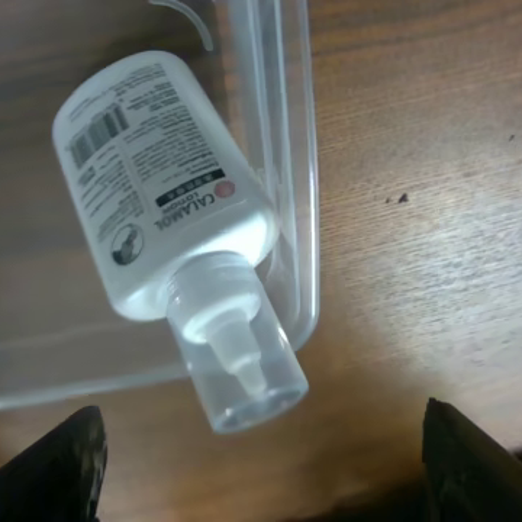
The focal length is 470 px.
Is the white bottle at <174, 212> closest to the right or left edge of the photo?
left
If the white bottle at <174, 212> were nudged away from the picture's centre line, which way would it travel, right or left?
left
